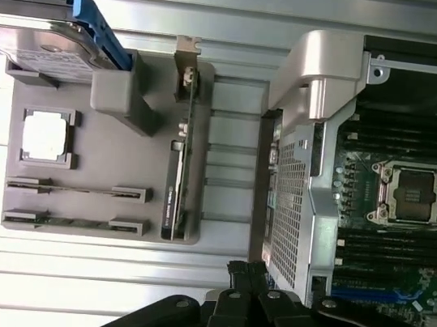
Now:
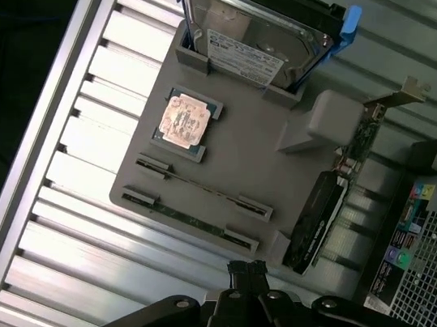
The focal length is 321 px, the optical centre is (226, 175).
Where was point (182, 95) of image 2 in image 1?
[35, 112]
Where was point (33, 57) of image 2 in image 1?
out of view
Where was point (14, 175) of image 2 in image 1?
out of view
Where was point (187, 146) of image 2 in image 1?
[54, 158]
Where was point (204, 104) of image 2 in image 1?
[58, 115]
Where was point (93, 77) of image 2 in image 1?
out of view
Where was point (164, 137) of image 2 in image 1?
[30, 155]
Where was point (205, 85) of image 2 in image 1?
[57, 97]
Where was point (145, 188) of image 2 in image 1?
[30, 206]
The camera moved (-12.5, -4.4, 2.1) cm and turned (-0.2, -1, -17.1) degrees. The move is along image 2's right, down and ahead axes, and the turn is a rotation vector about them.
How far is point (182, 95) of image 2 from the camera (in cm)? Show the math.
In image 1: (35, 112)
Lens distortion: small
Corrected for the turn = (35, 112) rotated by (0.2, 1, 17.1) degrees = (69, 59)
Parallax in x = 69 - 182 = -113 px
Pixels from centre = 69 - 226 = -157 px
Depth = (focal length * move right - pixels from centre * move ahead) / parallax = (321 * (-12.5) - (-157) * 2.1) / (-113) = (-4012.5 - (-329.7)) / (-113) = -3682.8 / (-113) = 32.6 cm
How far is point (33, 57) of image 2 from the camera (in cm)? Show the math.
In image 1: out of view, so can't triangulate
Estimated depth: about 110.6 cm
